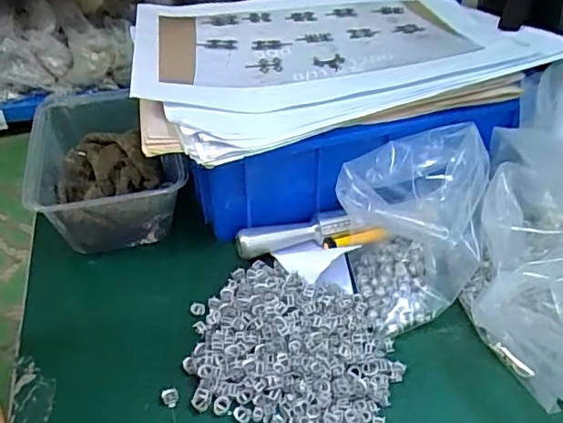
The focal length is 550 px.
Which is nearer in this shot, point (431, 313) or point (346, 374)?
point (346, 374)

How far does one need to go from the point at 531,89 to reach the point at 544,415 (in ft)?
0.734

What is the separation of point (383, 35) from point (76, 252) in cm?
31.1

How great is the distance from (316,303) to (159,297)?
0.117 meters

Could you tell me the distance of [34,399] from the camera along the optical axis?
319mm

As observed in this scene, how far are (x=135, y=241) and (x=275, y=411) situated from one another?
0.183 metres

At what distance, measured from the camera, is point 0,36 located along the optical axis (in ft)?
8.007

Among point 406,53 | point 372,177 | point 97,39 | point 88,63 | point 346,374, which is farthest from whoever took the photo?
point 97,39

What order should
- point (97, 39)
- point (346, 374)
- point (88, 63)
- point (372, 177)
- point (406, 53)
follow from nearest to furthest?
point (346, 374) < point (372, 177) < point (406, 53) < point (88, 63) < point (97, 39)

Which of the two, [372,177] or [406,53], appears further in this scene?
[406,53]

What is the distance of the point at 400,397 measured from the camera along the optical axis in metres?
0.316

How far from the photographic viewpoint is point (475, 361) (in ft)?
1.106

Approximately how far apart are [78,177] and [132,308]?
141 mm

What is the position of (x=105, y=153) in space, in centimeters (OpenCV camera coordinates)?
(-14.3, -4.7, 44.6)

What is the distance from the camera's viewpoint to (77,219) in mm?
390

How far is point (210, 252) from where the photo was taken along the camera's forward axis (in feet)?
1.368

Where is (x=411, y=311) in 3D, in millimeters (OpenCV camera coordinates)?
(83, 64, 349)

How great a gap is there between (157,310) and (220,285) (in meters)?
0.050

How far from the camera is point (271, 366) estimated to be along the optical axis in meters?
0.318

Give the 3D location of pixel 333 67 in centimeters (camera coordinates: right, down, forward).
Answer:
(4.2, -11.4, 43.7)

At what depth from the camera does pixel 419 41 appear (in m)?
0.448

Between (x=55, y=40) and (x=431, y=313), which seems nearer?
(x=431, y=313)

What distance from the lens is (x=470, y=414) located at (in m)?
0.311
